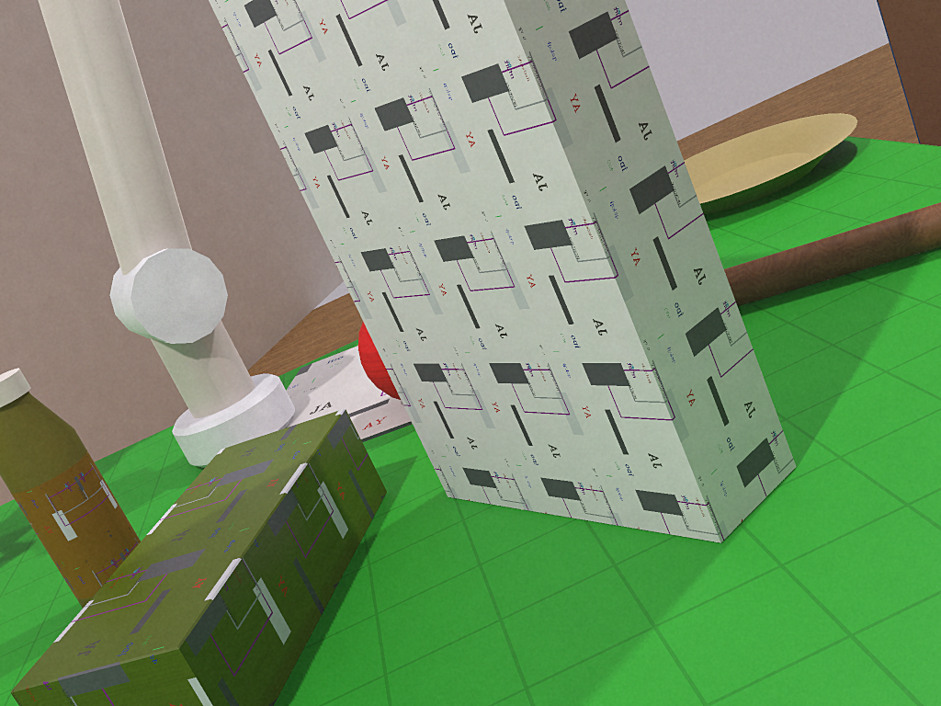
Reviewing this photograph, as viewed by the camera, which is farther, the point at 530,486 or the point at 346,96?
the point at 530,486

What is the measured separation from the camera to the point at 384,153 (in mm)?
477

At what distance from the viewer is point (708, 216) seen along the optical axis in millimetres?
900

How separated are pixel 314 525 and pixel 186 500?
0.085m

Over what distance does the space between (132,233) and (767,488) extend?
51.6cm

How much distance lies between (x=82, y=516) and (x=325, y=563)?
0.569 ft

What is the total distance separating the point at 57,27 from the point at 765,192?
1.805ft

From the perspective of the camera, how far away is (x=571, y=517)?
51.9 cm

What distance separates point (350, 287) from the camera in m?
0.560

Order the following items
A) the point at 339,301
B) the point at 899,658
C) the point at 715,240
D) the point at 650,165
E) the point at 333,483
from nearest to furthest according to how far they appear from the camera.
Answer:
the point at 899,658 < the point at 650,165 < the point at 333,483 < the point at 715,240 < the point at 339,301

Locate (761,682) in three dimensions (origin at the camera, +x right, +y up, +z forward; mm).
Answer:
(97, -110, 361)

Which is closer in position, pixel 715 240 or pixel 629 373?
pixel 629 373

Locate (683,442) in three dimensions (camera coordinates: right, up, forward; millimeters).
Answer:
(85, -36, 432)

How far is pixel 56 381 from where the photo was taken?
3.750 metres

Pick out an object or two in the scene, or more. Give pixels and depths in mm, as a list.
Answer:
- bottle (61, 490): 626 mm

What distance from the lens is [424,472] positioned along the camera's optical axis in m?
0.648

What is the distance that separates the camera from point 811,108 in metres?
4.838

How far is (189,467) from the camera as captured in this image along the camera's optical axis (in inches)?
33.85
